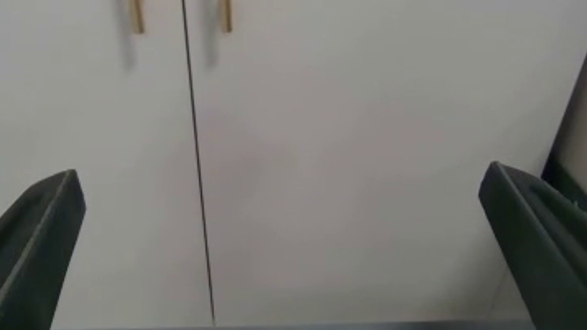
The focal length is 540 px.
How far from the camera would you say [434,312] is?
80.1cm

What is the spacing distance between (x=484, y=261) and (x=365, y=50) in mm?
365

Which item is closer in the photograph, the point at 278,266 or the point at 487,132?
the point at 487,132

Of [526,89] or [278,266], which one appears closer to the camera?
[526,89]

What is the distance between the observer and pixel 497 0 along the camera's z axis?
1.796ft

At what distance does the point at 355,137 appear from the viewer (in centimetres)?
61.8

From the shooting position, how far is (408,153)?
25.14 inches

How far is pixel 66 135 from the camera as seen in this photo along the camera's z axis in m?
0.581

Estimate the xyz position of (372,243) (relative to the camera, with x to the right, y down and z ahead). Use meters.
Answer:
(0.103, 0.105, 0.714)

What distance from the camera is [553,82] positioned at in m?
0.604

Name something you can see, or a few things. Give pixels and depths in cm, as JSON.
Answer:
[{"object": "cabinet doors", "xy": [379, 120], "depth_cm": 60.9}]

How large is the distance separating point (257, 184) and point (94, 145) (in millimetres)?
192

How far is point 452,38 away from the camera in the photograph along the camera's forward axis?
564 mm

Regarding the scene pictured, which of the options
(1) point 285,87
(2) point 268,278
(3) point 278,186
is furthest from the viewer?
(2) point 268,278

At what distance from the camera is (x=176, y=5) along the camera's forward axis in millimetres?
517

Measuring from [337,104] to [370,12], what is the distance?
0.332ft

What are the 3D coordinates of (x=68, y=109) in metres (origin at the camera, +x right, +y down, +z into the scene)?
(-0.240, -0.060, 0.564)

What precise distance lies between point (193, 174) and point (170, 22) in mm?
181
